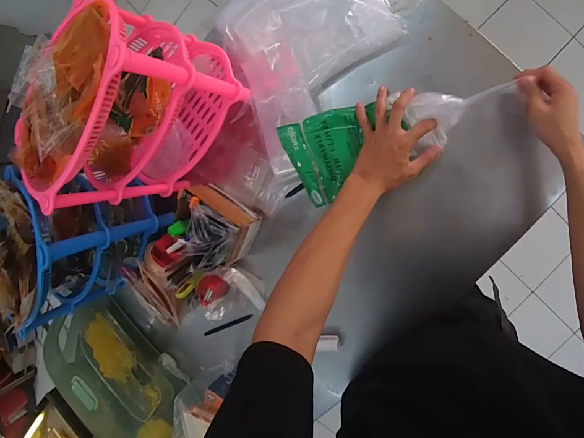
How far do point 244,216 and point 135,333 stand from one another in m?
0.500

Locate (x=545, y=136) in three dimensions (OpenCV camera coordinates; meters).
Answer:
(0.318, -0.109, 0.398)

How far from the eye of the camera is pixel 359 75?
0.601 metres

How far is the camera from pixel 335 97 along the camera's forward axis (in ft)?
2.039

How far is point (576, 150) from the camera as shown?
1.205 feet

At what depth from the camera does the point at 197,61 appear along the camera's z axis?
651 millimetres

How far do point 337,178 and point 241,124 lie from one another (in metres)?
0.236

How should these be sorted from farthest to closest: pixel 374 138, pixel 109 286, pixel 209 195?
pixel 109 286, pixel 209 195, pixel 374 138

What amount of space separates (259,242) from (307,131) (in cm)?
24.3

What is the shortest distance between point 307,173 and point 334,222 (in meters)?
0.160

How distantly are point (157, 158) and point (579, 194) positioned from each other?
0.713 metres

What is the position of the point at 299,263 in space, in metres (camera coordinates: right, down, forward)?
(0.008, 0.051, 0.439)

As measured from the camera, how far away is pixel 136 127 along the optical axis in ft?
1.881

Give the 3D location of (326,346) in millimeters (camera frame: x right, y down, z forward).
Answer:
(55, 233, 667)

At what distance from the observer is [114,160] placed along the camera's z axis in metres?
0.586

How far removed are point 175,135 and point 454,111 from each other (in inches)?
19.23

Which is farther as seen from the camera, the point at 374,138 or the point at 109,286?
the point at 109,286

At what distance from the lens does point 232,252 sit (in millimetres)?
656

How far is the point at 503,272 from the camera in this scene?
4.485 ft

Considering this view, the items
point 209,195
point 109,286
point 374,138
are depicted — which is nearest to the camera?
point 374,138

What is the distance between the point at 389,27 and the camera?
22.09 inches
